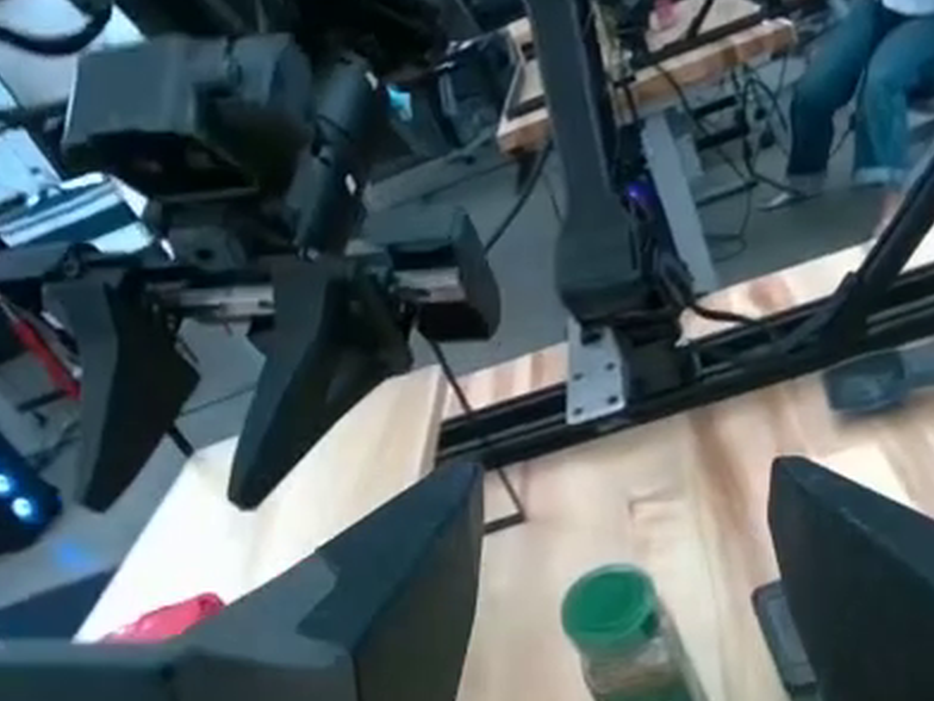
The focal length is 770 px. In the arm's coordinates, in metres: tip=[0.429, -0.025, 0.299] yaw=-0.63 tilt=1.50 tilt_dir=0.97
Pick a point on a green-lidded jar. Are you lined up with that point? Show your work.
Green-lidded jar: pixel (618, 623)
Where the gripper would land if lowered straight down: below the image
Error right in the image ≈ -0.059 m
Error up in the image ≈ 0.169 m
Image right, in the arm's axes = (cos(yaw), sin(yaw)) = (cos(-0.63), sin(-0.63)) = (0.808, -0.589)
Image up, in the arm's axes = (-sin(yaw), cos(yaw)) = (0.589, 0.808)
Move = error right · image right + error up · image up = -0.059 · (0.808, -0.589) + 0.169 · (0.589, 0.808) = (0.052, 0.171) m
Goal = tip + move = (0.429, -0.025) + (0.052, 0.171) = (0.481, 0.146) m
Length of the move = √(0.052² + 0.171²) = 0.179 m
Lined up (within 0.02 m)? 0.179 ≥ 0.02, so no
